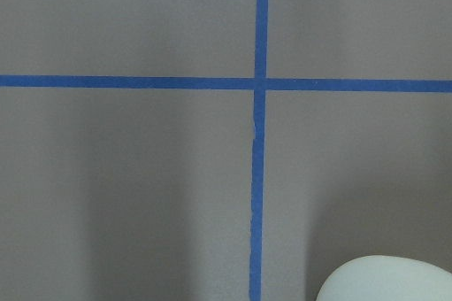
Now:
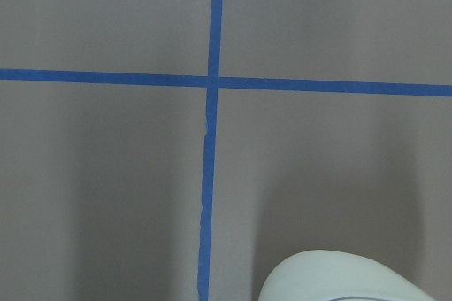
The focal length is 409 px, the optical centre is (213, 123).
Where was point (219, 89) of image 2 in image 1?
[267, 91]
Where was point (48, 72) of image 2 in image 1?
[88, 78]
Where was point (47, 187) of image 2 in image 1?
[91, 196]
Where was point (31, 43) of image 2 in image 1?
[69, 48]
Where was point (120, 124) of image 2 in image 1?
[165, 130]
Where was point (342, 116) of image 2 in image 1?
[396, 116]
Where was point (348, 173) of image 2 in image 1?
[403, 175]
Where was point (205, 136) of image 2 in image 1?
[253, 141]
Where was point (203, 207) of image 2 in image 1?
[253, 214]
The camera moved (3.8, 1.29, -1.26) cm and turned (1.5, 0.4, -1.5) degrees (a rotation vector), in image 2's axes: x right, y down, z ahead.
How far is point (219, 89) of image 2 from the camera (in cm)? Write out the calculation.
In image 1: (267, 91)
Lens distortion: small
Without the rotation = (267, 91) rotated by (-1.5, -0.4, 1.5) degrees = (265, 103)
Disparity in x = 265 - 219 = 46 px
Pixels from centre = 265 - 213 = 52 px
Depth = (focal length × move right - pixels from centre × move ahead) / disparity = (409 × 3.8 - 52 × (-1.26)) / 46 = (1554.2 - (-65.52)) / 46 = 1619.72 / 46 = 35.2 cm
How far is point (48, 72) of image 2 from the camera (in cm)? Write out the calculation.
In image 1: (88, 78)
Lens distortion: small
Without the rotation = (88, 78) rotated by (-1.5, -0.4, 1.5) degrees = (86, 85)
Disparity in x = 86 - 48 = 38 px
Pixels from centre = 86 - 213 = -127 px
Depth = (focal length × move right - pixels from centre × move ahead) / disparity = (409 × 3.8 - (-127) × (-1.26)) / 38 = (1554.2 - 160.02) / 38 = 1394.18 / 38 = 36.7 cm
